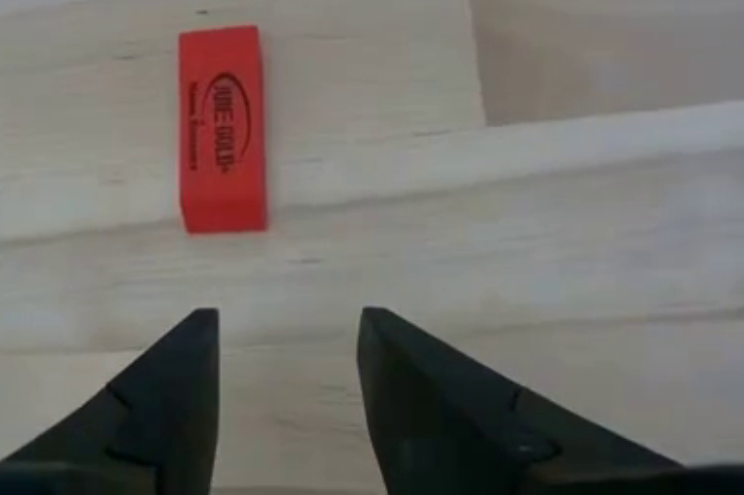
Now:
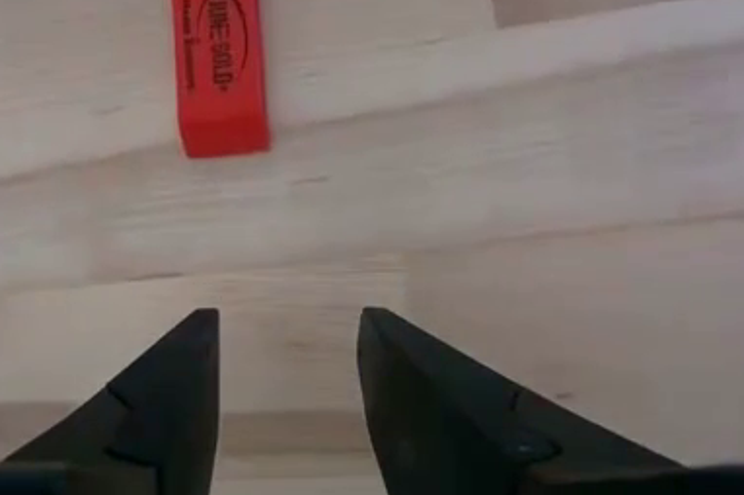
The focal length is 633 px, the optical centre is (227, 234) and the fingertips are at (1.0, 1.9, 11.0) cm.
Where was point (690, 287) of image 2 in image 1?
[667, 384]
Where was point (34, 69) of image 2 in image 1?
[42, 139]
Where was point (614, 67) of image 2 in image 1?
[595, 168]
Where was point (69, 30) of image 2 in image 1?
[79, 103]
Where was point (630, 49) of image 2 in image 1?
[610, 153]
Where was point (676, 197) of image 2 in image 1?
[654, 296]
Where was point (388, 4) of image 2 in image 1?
[384, 98]
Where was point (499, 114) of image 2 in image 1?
[487, 207]
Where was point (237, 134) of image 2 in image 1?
[236, 213]
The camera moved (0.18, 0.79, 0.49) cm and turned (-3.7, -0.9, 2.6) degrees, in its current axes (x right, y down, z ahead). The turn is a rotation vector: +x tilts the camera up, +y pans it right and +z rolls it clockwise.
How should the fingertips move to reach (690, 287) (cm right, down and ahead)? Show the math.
In image 1: (667, 384)
Lens distortion: small
Corrected for the turn = (667, 384) rotated by (3.7, 0.9, -2.6) degrees = (682, 323)
Disparity in y = 323 − 287 = 36 px
Pixels from centre = 323 − 234 = 89 px
Depth = (focal length × move down − pixels from centre × move ahead) / disparity = (633 × 0.79 − 89 × 0.49) / 36 = (500.07 − 43.61) / 36 = 456.46 / 36 = 12.7 cm
Right of the camera = (x − centre x) × depth / focal length = (690 − 227) × 12.7 / 633 = 9.3 cm
Down from the camera = (y − centre y) × depth / focal length = (287 − 234) × 12.7 / 633 = 1.1 cm
From the fingertips = (right, down, depth) − fingertips = (9.3, 1.1, 12.7) − (1.0, 1.9, 11.0) = (8.3, -0.8, 1.7) cm
Between the fingers? no
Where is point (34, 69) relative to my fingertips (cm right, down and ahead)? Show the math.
In image 1: (42, 139)
Lens distortion: small
Corrected for the turn = (42, 139) rotated by (3.7, 0.9, -2.6) degrees = (46, 106)
Disparity in y = 106 − 69 = 37 px
Pixels from centre = 106 − 234 = -128 px
Depth = (focal length × move down − pixels from centre × move ahead) / disparity = (633 × 0.79 − (-128) × 0.49) / 37 = (500.07 − (-62.72)) / 37 = 562.79 / 37 = 15.2 cm
Right of the camera = (x − centre x) × depth / focal length = (34 − 227) × 15.2 / 633 = -4.6 cm
Down from the camera = (y − centre y) × depth / focal length = (69 − 234) × 15.2 / 633 = -4.0 cm
From the fingertips = (right, down, depth) − fingertips = (-4.6, -4.0, 15.2) − (1.0, 1.9, 11.0) = (-5.6, -5.9, 4.2) cm
Between the fingers? no
